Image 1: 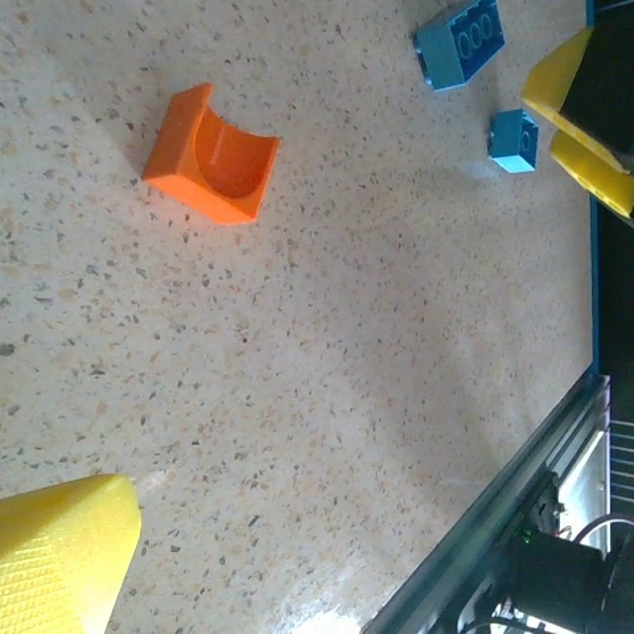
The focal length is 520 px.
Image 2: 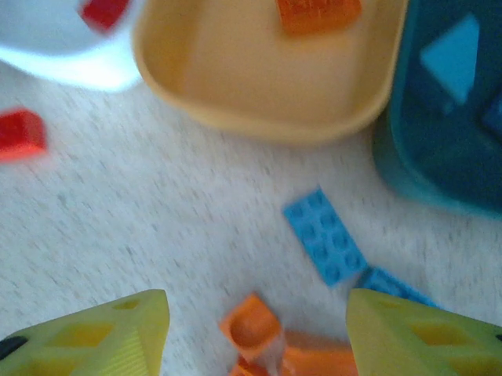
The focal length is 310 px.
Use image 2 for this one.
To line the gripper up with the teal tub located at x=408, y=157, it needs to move 8 centimeters right.
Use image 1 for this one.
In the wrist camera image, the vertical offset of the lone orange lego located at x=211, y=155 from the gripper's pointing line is 4 centimeters up.
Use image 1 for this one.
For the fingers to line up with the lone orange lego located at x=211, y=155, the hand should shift 6 centimeters left.
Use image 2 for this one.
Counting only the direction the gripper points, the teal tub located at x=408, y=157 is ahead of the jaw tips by 9 centimeters.
